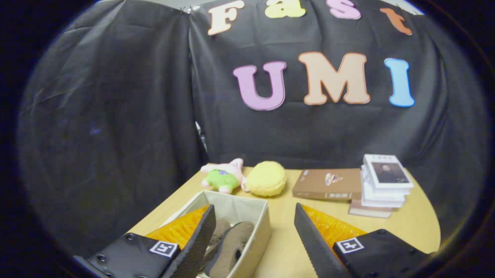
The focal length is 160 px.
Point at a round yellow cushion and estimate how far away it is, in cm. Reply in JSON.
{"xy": [264, 184], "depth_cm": 57.1}
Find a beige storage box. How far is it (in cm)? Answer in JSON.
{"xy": [236, 209], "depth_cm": 40.5}
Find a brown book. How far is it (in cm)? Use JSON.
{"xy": [325, 184], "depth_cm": 55.0}
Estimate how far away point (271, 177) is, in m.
0.591
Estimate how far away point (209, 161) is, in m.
1.144
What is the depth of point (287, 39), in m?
0.661
